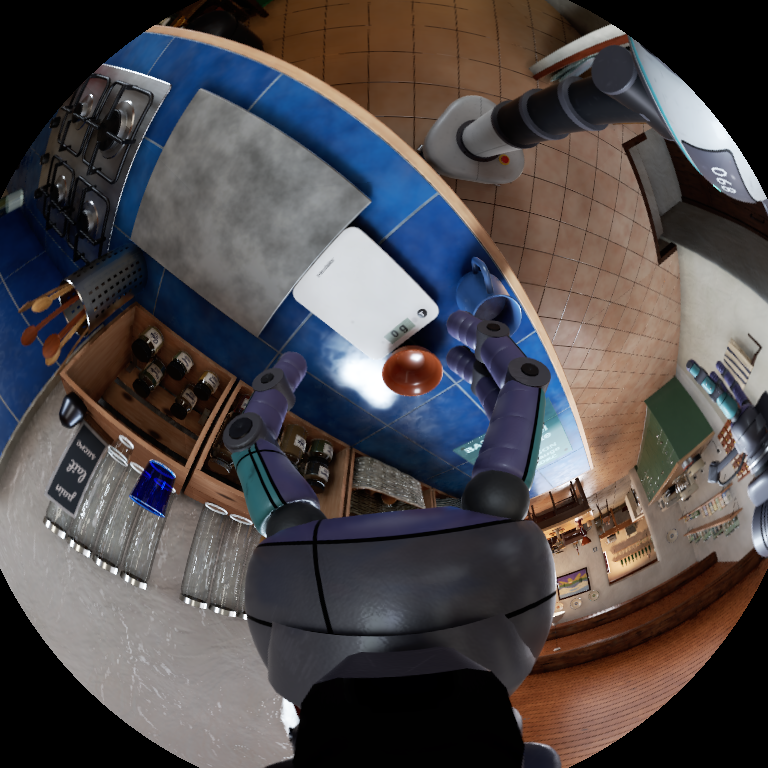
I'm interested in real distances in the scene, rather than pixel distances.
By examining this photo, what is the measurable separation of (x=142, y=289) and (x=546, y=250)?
1.719 metres

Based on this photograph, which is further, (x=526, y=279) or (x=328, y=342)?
(x=526, y=279)

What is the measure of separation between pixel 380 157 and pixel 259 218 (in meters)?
0.210

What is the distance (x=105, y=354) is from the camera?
35.5 cm

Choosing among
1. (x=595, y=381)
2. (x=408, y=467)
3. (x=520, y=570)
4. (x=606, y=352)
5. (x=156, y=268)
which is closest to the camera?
(x=520, y=570)

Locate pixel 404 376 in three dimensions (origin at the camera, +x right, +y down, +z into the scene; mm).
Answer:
(44, -16, 544)

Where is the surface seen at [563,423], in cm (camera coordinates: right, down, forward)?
(58.0, 12.8, 68.3)

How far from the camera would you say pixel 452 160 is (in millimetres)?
679

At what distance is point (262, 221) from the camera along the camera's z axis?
32.1cm

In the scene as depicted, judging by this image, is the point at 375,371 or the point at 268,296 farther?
the point at 375,371

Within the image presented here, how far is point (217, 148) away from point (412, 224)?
356 mm

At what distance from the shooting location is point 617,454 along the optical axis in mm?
2712

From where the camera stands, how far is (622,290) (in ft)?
3.806

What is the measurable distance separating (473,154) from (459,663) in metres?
1.119

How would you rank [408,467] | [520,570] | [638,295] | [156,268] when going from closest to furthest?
[520,570]
[156,268]
[408,467]
[638,295]

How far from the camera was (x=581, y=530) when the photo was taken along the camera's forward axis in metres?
2.157

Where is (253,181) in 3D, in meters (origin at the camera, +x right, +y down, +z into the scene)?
(-0.201, -0.313, 0.273)

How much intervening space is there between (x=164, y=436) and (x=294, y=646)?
80.1cm

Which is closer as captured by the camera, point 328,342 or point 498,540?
point 498,540

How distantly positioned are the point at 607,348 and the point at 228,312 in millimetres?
2358

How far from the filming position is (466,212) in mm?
329

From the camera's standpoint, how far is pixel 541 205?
0.931 meters

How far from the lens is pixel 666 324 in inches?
49.11
